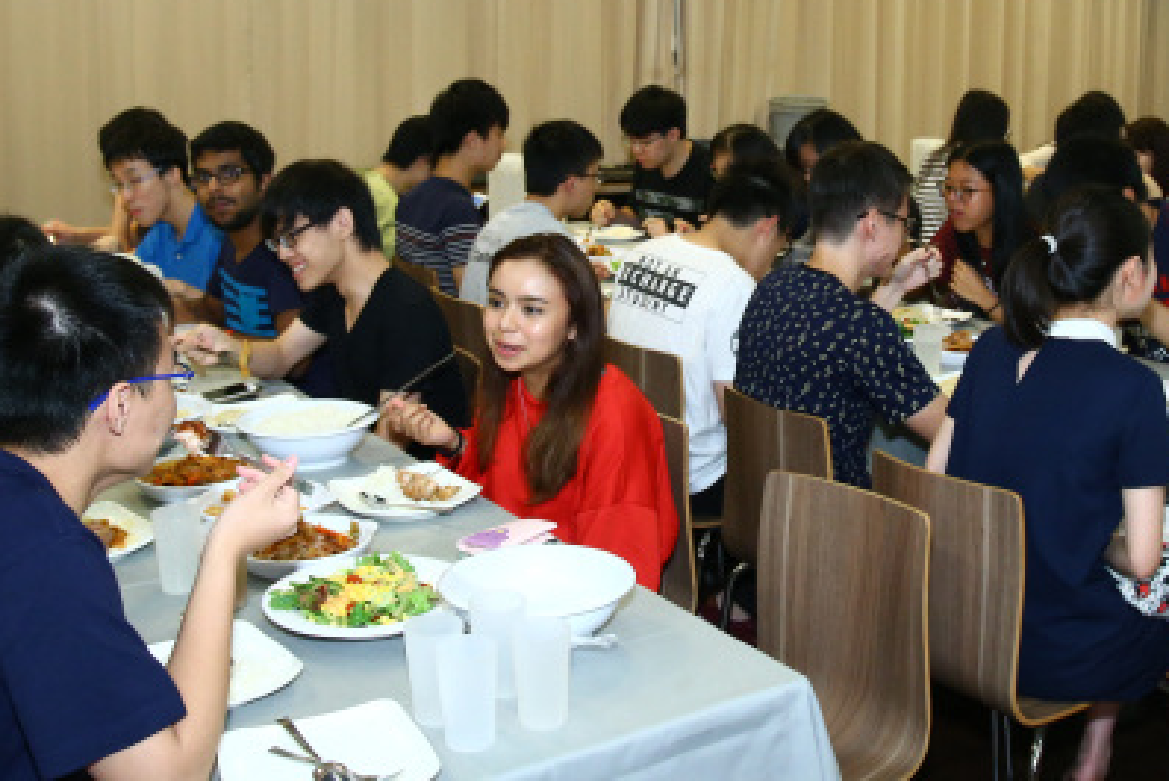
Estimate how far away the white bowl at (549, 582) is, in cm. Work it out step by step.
Edges: (444, 572), (626, 596)
True size ~ 26.8 cm
Size in pixels = sqrt((626 - 444)**2 + (596 - 572)**2) = 184 px
Focal length ~ 1470 px
Depth = focal length * true size / size in pixels = 1470 * 26.8 / 184 = 214.1 cm
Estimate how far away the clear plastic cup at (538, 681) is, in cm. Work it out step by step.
Edges: (541, 617), (541, 731)
True size ~ 13.9 cm
Size in pixels = 731 - 617 = 114 px
Depth = focal length * true size / size in pixels = 1470 * 13.9 / 114 = 179.2 cm
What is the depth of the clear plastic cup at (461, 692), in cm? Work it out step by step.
Edges: (465, 633), (465, 752)
True size ~ 14.0 cm
Size in pixels = 752 - 633 = 119 px
Depth = focal length * true size / size in pixels = 1470 * 14.0 / 119 = 172.9 cm
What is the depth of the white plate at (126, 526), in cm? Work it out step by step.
Edges: (99, 500), (134, 552)
True size ~ 10.9 cm
Size in pixels = sqrt((134 - 99)**2 + (552 - 500)**2) = 63 px
Depth = focal length * true size / size in pixels = 1470 * 10.9 / 63 = 254.3 cm
